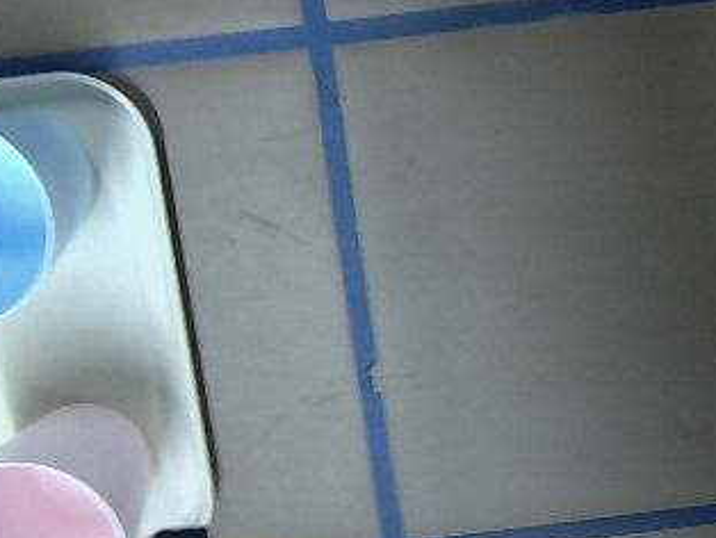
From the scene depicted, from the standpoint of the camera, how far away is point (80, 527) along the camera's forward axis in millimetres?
455

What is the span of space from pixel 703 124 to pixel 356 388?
0.193m

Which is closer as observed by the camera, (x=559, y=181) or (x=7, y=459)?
(x=7, y=459)

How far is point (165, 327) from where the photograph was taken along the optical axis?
47.6cm

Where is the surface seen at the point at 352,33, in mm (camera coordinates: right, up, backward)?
(-3, 99, -441)

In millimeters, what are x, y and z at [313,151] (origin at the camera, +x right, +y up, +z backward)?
(-19, 51, -455)

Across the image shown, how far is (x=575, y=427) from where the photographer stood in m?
0.484

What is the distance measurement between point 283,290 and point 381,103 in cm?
9.4

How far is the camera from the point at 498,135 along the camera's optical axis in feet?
1.475

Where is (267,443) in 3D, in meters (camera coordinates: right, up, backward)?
(-0.040, -0.078, -0.493)

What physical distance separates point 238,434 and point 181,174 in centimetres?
12.1

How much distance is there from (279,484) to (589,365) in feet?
0.495

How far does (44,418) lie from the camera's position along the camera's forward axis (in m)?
0.472

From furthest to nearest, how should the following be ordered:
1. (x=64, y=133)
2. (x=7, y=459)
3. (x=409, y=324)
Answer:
1. (x=409, y=324)
2. (x=64, y=133)
3. (x=7, y=459)

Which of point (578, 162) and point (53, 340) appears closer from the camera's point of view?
point (578, 162)

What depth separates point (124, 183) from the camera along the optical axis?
18.07 inches

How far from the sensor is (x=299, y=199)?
461mm

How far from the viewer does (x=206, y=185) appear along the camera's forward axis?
462 mm

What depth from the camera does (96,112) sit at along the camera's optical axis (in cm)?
45.1

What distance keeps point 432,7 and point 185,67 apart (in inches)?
4.21

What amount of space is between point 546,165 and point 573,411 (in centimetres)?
11.5

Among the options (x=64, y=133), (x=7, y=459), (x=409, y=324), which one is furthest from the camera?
(x=409, y=324)
